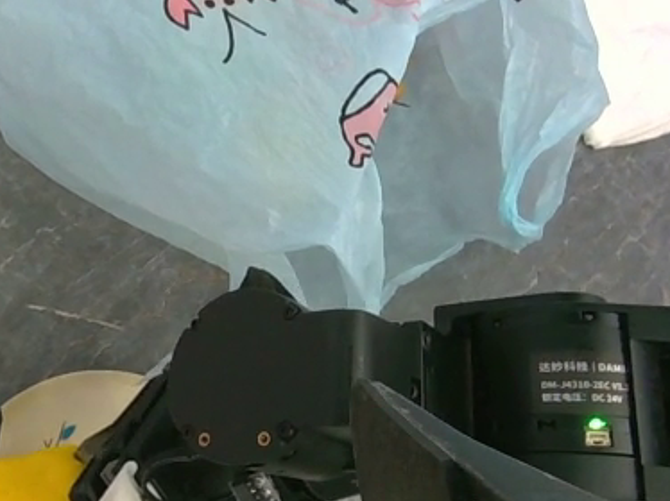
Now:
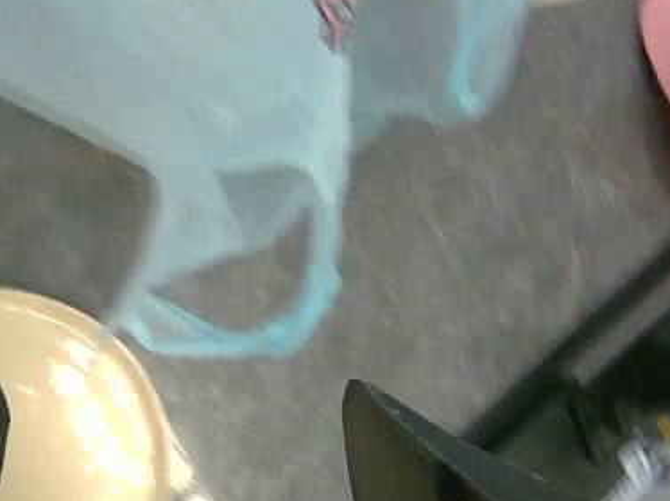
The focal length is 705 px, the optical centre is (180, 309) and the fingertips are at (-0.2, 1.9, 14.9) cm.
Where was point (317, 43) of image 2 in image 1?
[342, 162]
